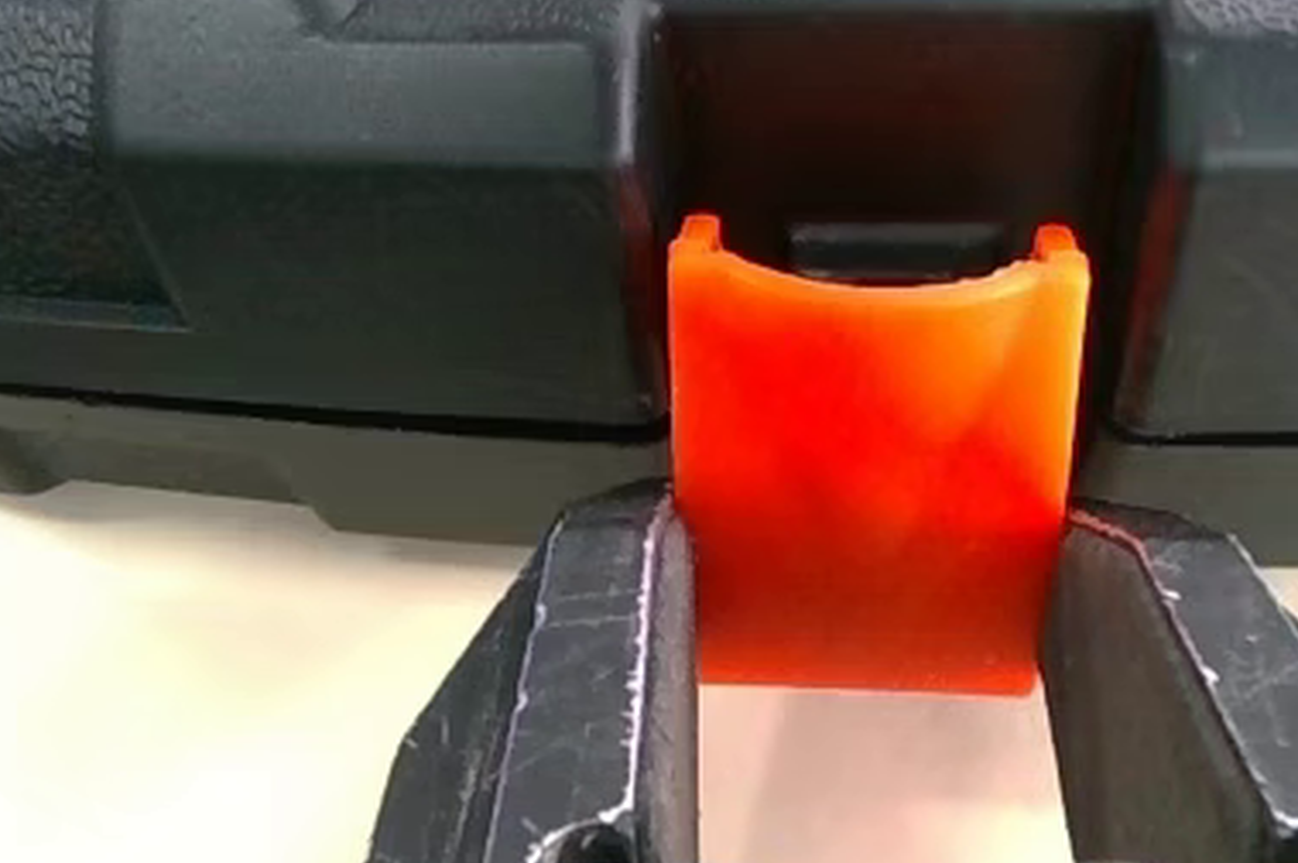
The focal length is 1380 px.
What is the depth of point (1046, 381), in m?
0.091
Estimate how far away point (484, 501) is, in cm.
13.4
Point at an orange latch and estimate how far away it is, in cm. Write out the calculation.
Pixel: (871, 436)
Edges: (677, 449), (1071, 461)
Size in pixels = sqrt((1071 - 677)^2 + (461 - 449)^2) = 394 px
True size: about 2.7 cm
Distance = focal length * true size / size in pixels = 1380 * 2.7 / 394 = 9.5 cm
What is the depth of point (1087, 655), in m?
0.092
